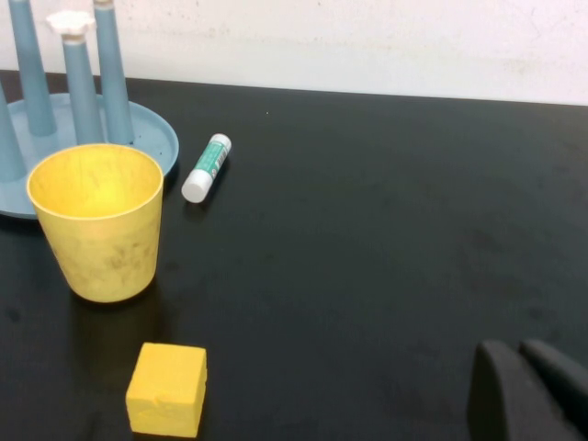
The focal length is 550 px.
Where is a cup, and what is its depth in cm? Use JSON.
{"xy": [95, 193], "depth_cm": 38.5}
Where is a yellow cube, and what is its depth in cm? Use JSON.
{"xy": [168, 383], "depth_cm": 29.2}
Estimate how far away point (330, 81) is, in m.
0.693
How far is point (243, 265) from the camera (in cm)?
41.7
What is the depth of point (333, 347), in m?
0.366
